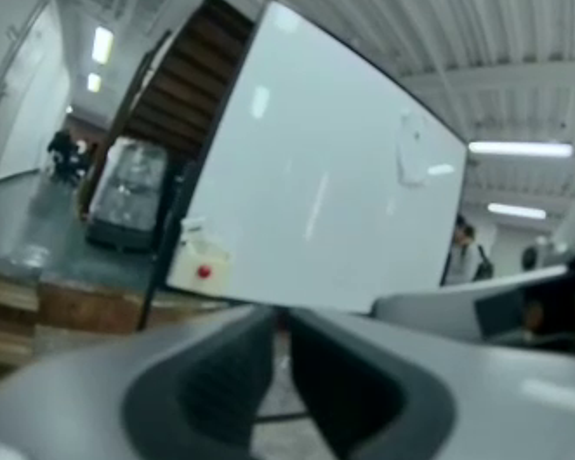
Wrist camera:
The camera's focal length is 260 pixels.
> is the point at (146, 158) behind the point at (110, 322) depth-wise
(Y/N)
Y
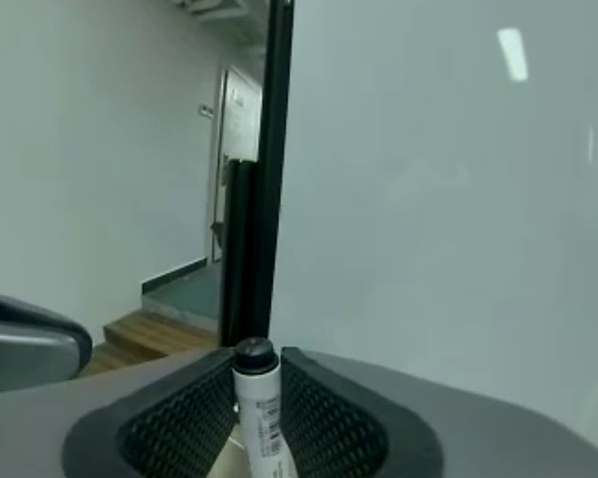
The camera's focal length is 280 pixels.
> is the point at (338, 107) behind the point at (119, 323) depth-wise
(Y/N)
N
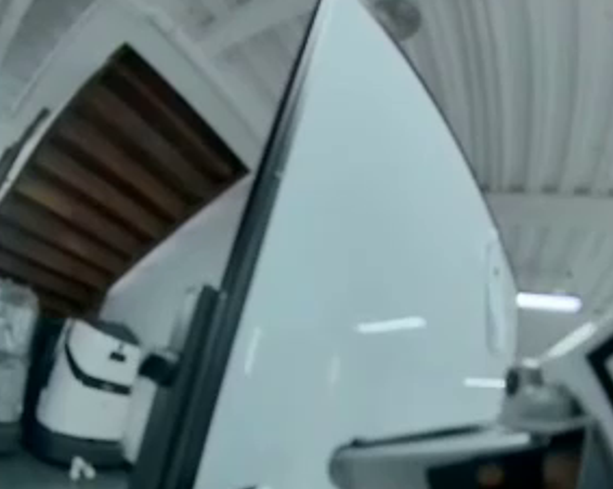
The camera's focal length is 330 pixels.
> is the point at (306, 130) behind the point at (100, 249) depth-wise
(Y/N)
N
